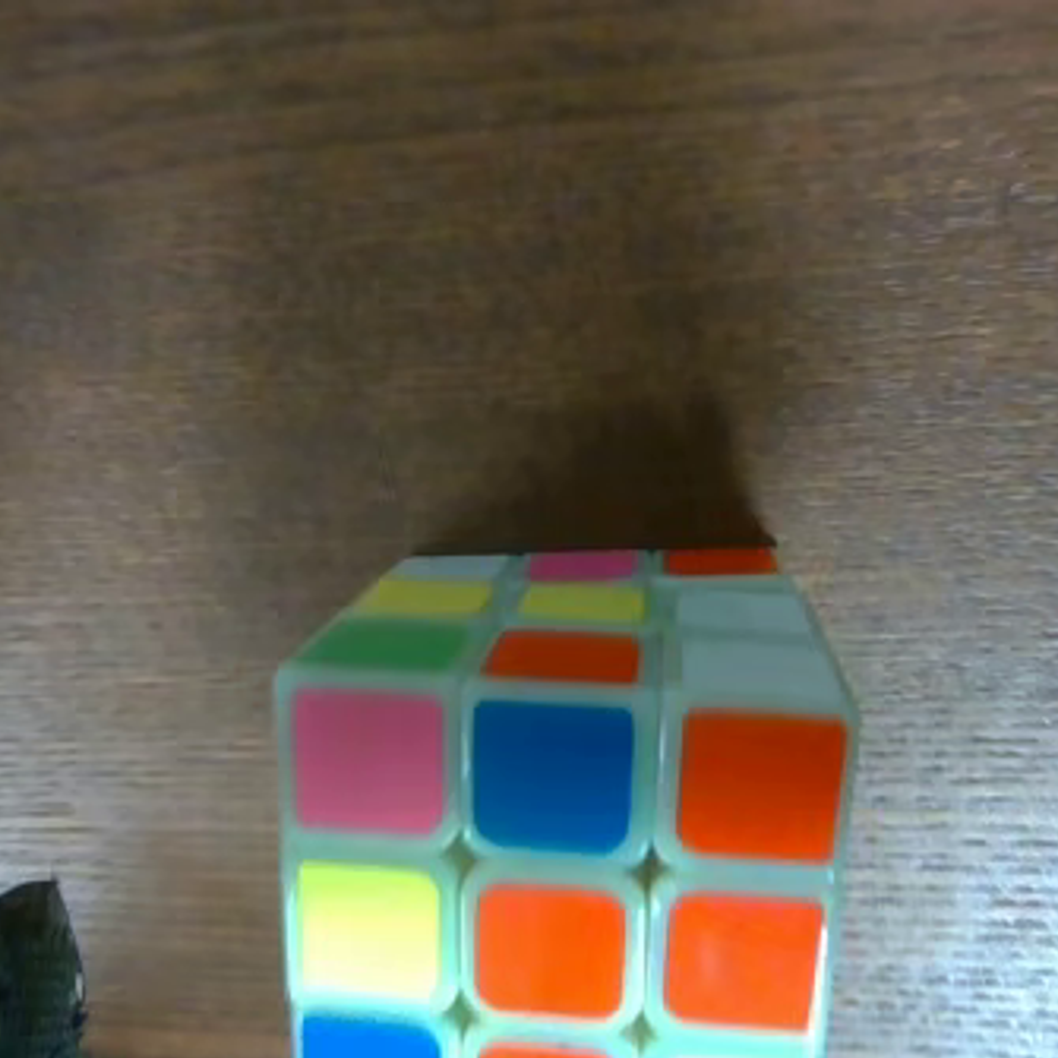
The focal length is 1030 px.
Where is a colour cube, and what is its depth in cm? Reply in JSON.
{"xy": [570, 724], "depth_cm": 9.6}
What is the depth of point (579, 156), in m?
0.138
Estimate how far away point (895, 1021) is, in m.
0.164
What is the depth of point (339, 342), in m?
0.147
